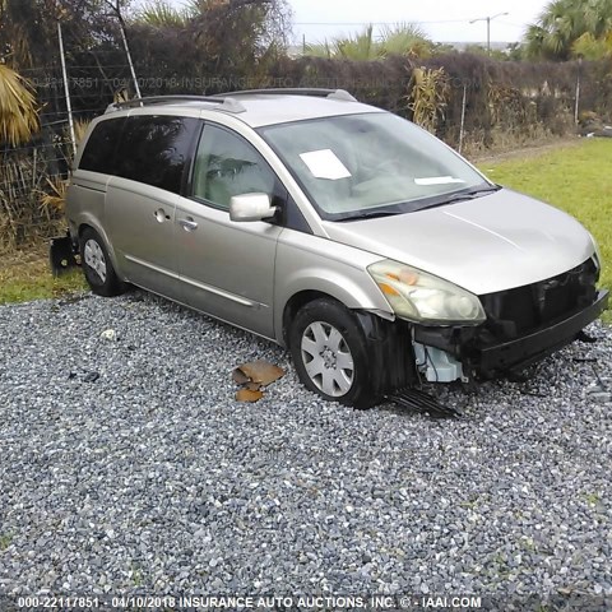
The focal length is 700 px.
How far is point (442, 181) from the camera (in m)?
4.68
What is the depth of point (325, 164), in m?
4.46
